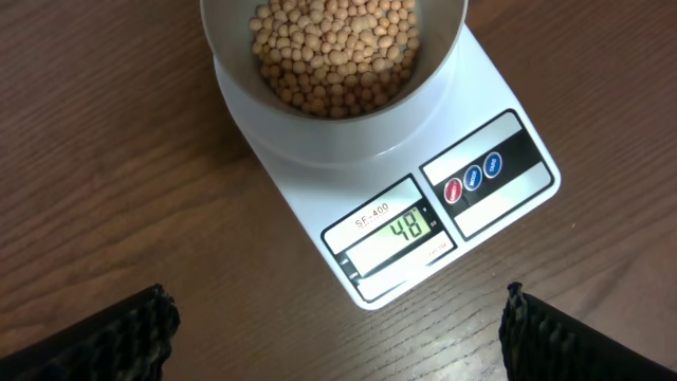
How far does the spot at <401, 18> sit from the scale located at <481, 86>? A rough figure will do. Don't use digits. sixty-four millimetres
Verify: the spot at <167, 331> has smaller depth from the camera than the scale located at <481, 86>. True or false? true
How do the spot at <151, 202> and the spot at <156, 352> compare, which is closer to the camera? the spot at <156, 352>
